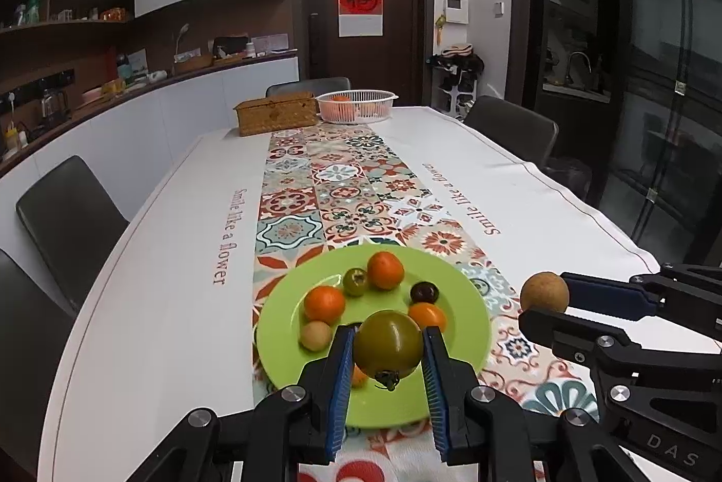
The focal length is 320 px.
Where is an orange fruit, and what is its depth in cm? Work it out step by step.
Pixel: (324, 303)
Edges: (304, 300), (344, 308)
Span in the image = √((344 − 304)² + (308 − 300)²) = 41 px
Real span ≈ 3.8 cm
Depth = focal length × real span ÷ span in the image = 320 × 3.8 ÷ 41 = 29.7 cm
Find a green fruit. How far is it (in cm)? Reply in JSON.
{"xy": [386, 340], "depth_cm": 10.6}
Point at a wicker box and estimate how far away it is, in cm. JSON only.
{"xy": [292, 110], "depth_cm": 87.3}
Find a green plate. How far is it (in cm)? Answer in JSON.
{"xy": [372, 407], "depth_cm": 21.9}
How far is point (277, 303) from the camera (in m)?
0.299
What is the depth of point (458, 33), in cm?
188.7
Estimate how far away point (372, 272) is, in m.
0.320
